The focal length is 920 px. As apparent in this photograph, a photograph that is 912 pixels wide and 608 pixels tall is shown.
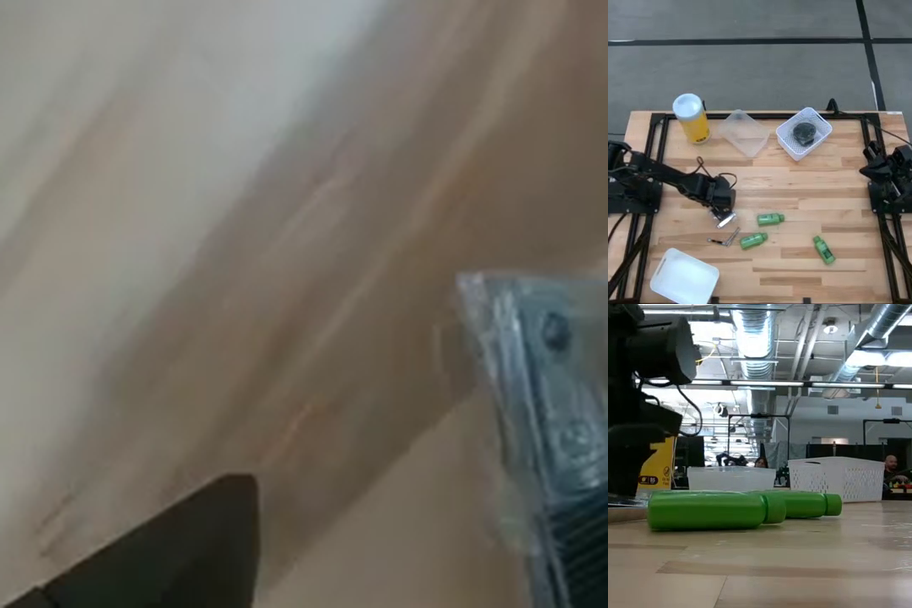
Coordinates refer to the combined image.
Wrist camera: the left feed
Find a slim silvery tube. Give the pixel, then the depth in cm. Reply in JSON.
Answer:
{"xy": [575, 445], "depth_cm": 10.1}

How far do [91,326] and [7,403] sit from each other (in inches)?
0.59

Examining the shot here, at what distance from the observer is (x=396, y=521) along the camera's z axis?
0.11 m

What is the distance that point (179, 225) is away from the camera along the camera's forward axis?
11.1 centimetres

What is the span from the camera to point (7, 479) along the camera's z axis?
118 mm

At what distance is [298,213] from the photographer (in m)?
0.11

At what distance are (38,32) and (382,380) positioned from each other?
0.06m

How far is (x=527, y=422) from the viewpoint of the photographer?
101 mm

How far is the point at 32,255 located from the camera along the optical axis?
11.4 cm

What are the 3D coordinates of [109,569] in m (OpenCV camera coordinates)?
(-0.016, 0.022, 0.078)

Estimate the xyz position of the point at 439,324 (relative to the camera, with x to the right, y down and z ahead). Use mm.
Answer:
(16, 2, 107)

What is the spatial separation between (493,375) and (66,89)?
0.195 feet

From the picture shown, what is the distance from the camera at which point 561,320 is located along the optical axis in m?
0.10

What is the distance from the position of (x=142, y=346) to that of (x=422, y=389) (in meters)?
0.03

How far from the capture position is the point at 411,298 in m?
0.11
